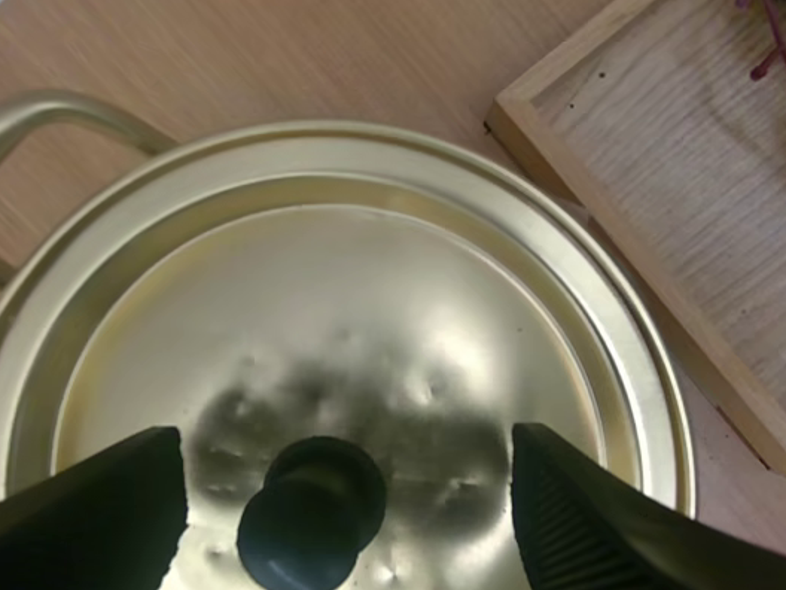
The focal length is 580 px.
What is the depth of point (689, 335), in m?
0.181
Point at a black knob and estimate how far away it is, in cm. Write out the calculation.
Position in the image: (313, 516)
Opposite edges: (265, 587), (358, 447)
Apparent size = sqrt((358 - 265)**2 + (587 - 447)**2) = 168 px
Physical size ~ 3.3 cm
Depth = focal length * physical size / apparent size = 580 * 3.3 / 168 = 11.4 cm
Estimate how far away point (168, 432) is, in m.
0.109
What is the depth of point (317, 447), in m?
0.126
